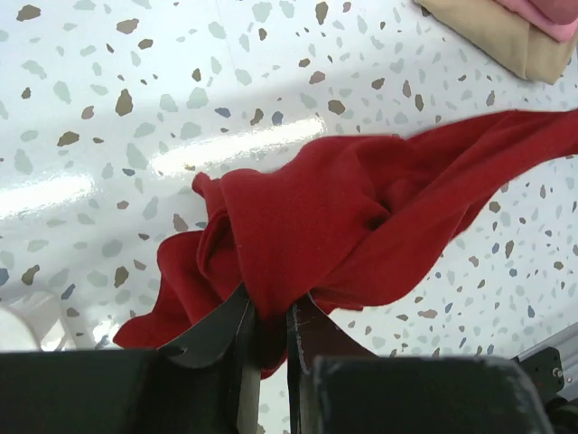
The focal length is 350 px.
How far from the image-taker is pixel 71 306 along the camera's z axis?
32.4 centimetres

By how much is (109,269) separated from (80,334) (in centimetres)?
6.5

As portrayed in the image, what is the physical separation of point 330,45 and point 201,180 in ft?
0.68

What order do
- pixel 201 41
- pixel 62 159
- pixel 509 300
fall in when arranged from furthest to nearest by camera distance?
pixel 509 300
pixel 201 41
pixel 62 159

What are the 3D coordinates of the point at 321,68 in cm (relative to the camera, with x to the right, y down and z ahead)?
(2.9, -16.7, 38.6)

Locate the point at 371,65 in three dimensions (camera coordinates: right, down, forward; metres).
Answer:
(0.089, -0.178, 0.405)

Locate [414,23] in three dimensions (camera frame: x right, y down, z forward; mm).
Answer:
(145, -235, 419)

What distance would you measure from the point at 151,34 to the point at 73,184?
0.16 m

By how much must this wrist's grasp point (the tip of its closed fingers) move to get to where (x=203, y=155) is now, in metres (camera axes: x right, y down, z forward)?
(-0.083, -0.088, 0.204)

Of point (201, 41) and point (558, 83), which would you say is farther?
point (558, 83)

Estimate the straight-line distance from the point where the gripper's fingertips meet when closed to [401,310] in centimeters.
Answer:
33.9

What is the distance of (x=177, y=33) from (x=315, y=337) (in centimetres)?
34.7

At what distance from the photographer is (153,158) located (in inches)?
13.31

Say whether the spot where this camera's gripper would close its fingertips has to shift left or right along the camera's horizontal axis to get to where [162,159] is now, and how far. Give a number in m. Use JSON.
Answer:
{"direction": "left", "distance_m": 0.120}

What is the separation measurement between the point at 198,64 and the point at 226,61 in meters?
0.03

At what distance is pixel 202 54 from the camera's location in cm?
34.5

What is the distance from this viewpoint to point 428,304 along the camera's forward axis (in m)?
0.46

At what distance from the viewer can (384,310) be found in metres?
0.43

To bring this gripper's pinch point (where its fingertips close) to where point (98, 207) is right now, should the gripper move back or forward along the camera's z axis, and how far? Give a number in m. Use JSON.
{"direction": "forward", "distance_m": 0.177}

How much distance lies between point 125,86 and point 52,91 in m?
0.06

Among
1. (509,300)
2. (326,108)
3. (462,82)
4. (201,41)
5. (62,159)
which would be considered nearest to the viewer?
(62,159)

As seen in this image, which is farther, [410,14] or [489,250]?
[489,250]

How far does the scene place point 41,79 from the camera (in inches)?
11.96

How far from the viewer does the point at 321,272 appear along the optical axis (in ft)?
0.41

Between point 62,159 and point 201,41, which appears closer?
point 62,159

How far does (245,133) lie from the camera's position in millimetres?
364

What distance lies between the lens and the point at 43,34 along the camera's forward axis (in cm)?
30.2
